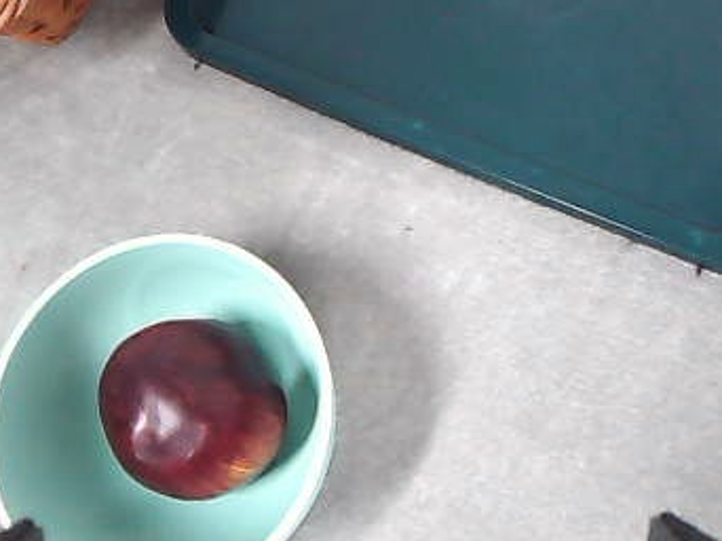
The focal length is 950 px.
Tell me how far it is between the surface at [577, 453] and the dark teal rectangular tray at [583, 5]. Measure in centimeters. Roughly is fine. Leave out the unit. 17
From where the camera sits, does the dark teal rectangular tray at [583, 5] lie nearer than the surface at [685, 419]? Write 1 for yes and 0 for no. 0
10 cm: is the surface at [85, 474] farther than that from the camera? Write 1 for yes and 0 for no. 1
